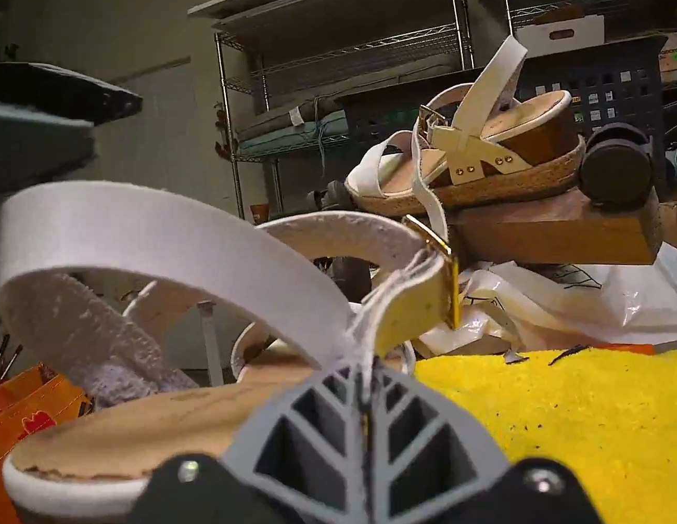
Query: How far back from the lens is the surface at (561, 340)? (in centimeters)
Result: 37.4
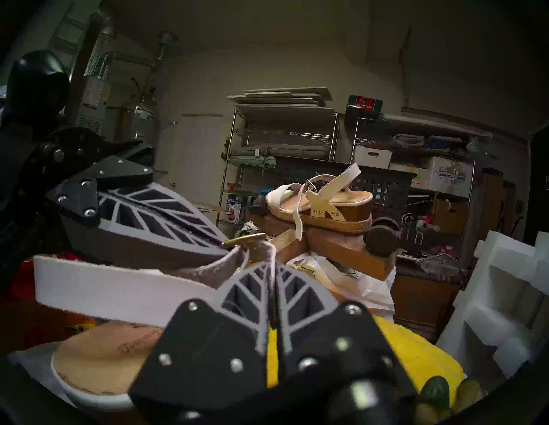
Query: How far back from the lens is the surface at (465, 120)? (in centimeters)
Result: 187.5
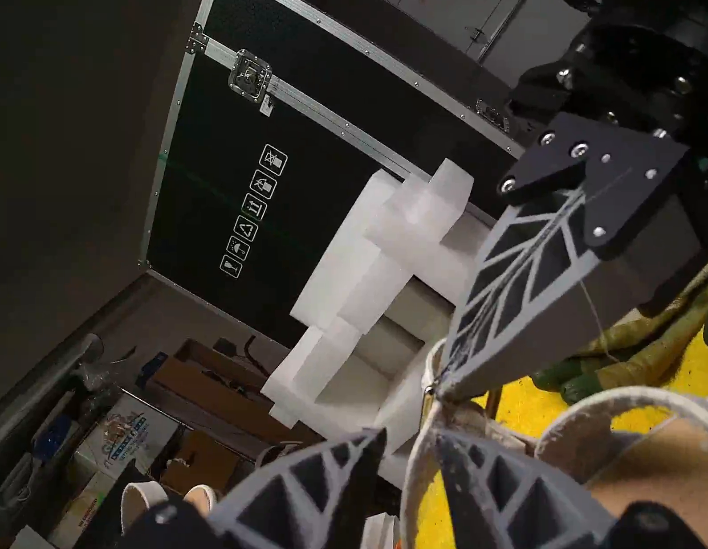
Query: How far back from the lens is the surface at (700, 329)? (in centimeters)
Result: 20.7
